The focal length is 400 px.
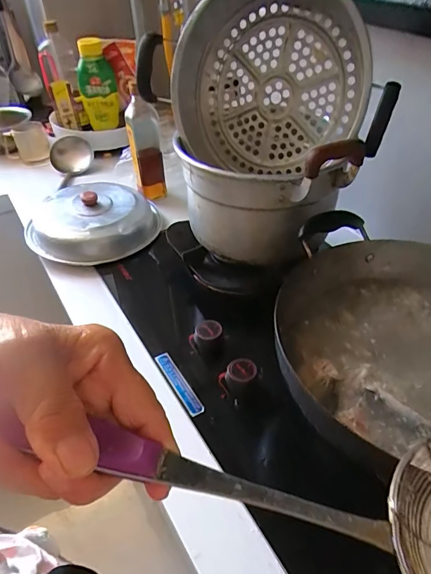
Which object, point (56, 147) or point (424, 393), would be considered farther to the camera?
point (56, 147)

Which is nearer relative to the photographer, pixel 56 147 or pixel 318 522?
pixel 318 522

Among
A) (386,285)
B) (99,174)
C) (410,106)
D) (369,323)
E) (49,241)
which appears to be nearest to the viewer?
(369,323)

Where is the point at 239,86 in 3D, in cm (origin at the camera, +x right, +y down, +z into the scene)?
(4.0, -32.3, 69.1)

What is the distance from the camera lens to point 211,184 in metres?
0.58

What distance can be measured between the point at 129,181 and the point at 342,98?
22.97 inches

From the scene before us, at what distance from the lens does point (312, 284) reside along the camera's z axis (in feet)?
1.71

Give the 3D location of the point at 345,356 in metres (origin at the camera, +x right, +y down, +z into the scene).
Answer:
(0.147, 0.080, 0.442)

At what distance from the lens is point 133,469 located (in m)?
0.17

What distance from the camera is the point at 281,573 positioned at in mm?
381

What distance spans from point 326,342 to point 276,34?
1.582 feet

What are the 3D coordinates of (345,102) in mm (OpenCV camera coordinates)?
(198, -277, 637)

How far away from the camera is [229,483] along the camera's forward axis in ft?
0.62

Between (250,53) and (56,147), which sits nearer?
(250,53)

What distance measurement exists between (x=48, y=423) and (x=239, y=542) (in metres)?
0.34

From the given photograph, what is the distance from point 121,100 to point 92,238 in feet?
1.68

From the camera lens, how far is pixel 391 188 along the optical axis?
0.75 meters

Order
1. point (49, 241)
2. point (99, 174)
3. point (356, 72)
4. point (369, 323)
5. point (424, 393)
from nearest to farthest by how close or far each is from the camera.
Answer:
point (424, 393), point (369, 323), point (356, 72), point (49, 241), point (99, 174)

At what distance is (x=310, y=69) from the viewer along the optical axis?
645mm

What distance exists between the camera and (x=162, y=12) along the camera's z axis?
1099 millimetres

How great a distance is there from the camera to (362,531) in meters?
0.20

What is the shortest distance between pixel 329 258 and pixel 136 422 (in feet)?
1.29

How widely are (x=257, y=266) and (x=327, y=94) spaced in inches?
11.09
